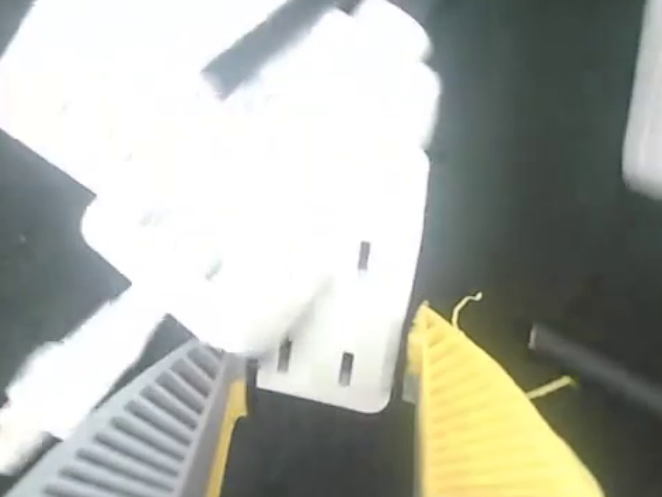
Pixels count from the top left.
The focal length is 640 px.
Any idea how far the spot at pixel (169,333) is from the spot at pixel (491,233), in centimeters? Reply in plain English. Going straight from the spot at pixel (169,333) to the spot at pixel (491,233) covers 7.2 centimeters.
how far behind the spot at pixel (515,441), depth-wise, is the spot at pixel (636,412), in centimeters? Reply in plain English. The additional distance from the camera to the spot at pixel (636,412), beyond the spot at pixel (515,441), is 5.7 centimeters.
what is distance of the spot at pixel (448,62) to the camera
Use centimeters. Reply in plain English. The spot at pixel (448,62) sits 12.4 centimeters from the camera.
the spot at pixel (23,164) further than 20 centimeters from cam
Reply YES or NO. NO
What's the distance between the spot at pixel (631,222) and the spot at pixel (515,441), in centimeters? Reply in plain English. From the spot at pixel (631,222) to the spot at pixel (515,441) it is 6.6 centimeters.
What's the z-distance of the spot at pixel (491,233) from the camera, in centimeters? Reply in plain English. Along the camera's viewing axis, the spot at pixel (491,233) is 13.5 centimeters out.
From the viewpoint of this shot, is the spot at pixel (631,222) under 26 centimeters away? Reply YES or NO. YES
